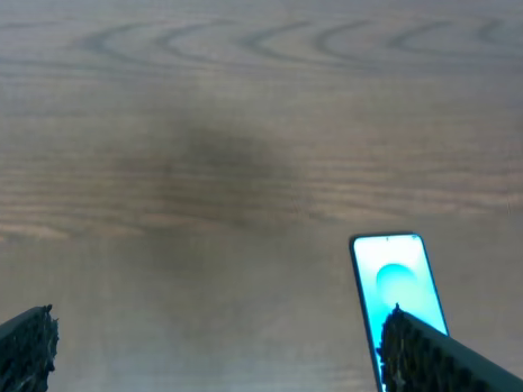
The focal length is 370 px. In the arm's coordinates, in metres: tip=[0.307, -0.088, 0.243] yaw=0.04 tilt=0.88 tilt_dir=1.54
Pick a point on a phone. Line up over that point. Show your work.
Phone: pixel (393, 272)
Going straight down, the gripper lands at: (196, 353)
Offset right in the picture ≈ 0.189 m
Offset up in the picture ≈ 0.074 m
Picture right, in the arm's axes = (cos(yaw), sin(yaw)) = (cos(0.04), sin(0.04)) = (0.999, 0.040)
Picture up, in the arm's axes = (-sin(yaw), cos(yaw)) = (-0.040, 0.999)
Move = offset right × picture right + offset up × picture up = 0.189 × (0.999, 0.040) + 0.074 × (-0.040, 0.999) = (0.186, 0.081) m
New position = tip + move = (0.307, -0.088) + (0.186, 0.081) = (0.493, -0.007) m
Distance to move = √(0.186² + 0.081²) = 0.203 m
Lined up already (within 0.02 m)? 0.203 ≥ 0.02, so no
